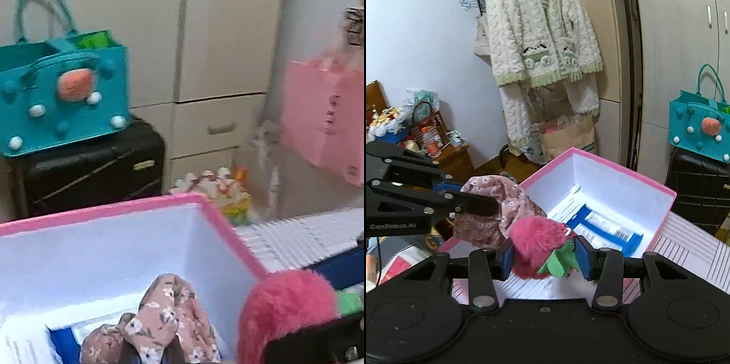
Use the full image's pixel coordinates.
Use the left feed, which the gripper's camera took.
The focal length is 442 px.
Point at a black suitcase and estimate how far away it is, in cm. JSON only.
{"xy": [95, 168], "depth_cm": 95.1}
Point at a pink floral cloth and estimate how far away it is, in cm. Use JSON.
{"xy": [171, 321], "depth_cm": 14.1}
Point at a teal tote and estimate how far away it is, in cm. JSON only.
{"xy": [56, 97], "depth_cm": 85.1}
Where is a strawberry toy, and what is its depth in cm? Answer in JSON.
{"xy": [284, 310], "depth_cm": 17.3}
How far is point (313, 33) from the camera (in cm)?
110.6
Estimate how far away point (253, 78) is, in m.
1.297
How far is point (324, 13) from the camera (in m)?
1.043
